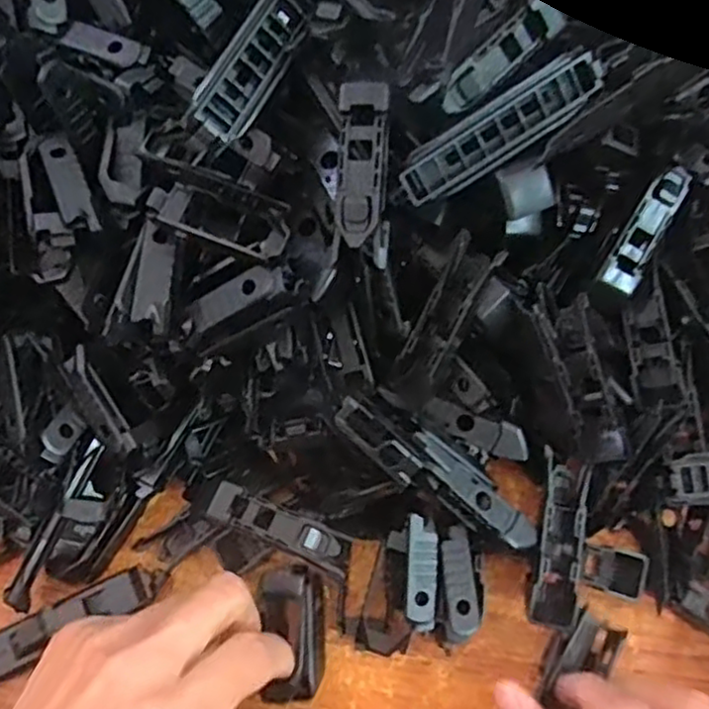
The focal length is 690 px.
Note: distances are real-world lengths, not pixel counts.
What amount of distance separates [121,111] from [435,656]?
0.25 metres

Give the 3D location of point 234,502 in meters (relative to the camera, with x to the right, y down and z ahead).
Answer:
(-0.048, 0.059, 0.277)

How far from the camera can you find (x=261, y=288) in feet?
0.79

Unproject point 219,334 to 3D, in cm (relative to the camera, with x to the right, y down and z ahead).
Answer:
(-4.9, -0.7, 25.0)

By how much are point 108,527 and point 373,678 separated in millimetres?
126

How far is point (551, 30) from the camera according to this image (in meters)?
0.24

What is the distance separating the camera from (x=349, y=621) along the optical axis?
0.928ft

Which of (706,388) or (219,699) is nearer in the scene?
(219,699)

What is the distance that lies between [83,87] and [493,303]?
6.80 inches

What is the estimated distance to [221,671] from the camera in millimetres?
226

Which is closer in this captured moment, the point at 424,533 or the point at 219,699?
the point at 219,699

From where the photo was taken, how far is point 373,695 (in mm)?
276

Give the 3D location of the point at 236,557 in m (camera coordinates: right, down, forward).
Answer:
(-0.049, 0.084, 0.287)

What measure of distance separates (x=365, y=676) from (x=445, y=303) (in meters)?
0.15

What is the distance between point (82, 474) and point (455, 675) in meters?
0.17

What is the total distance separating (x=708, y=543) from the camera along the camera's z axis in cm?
29.0

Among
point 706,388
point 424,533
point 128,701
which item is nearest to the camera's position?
point 128,701

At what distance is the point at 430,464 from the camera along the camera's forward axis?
26.3 cm

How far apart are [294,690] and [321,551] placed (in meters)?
0.05

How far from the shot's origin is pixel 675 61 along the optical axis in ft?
0.77

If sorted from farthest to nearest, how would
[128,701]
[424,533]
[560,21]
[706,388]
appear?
1. [706,388]
2. [424,533]
3. [560,21]
4. [128,701]

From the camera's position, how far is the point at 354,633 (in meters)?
0.28

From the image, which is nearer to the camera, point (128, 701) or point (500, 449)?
point (128, 701)
